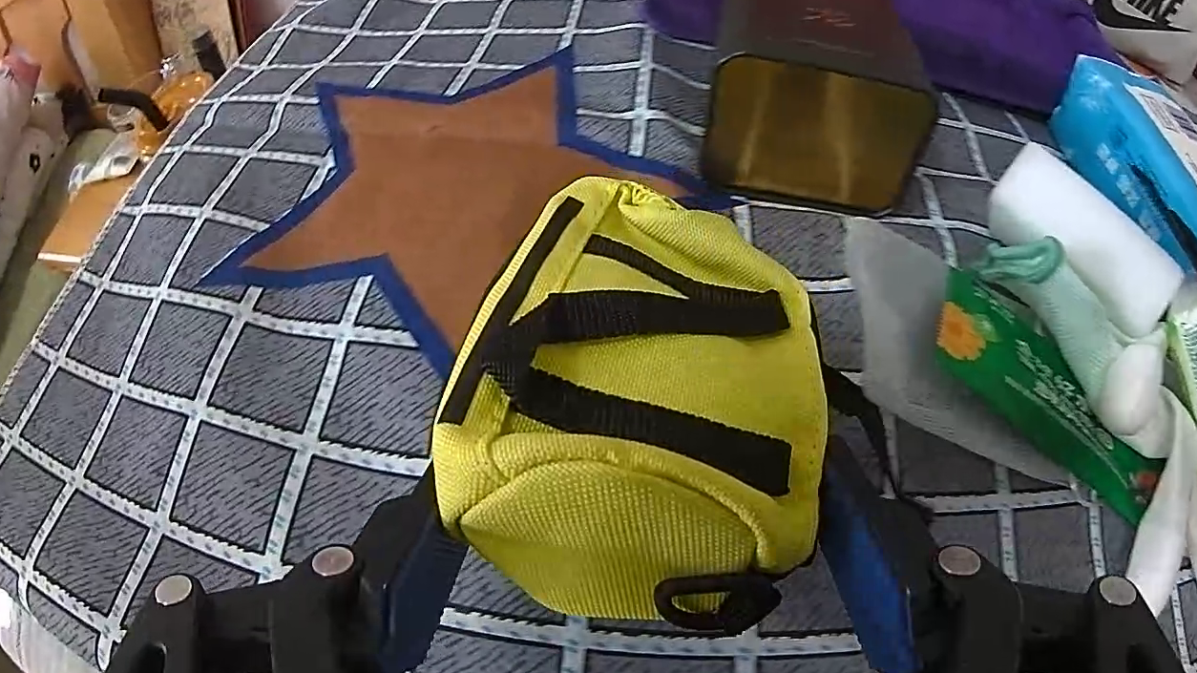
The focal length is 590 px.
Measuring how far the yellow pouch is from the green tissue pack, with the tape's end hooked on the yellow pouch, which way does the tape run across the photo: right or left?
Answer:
Right
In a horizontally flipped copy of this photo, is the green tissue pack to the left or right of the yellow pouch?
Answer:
Left
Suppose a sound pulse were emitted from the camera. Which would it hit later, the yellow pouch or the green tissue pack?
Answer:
The green tissue pack
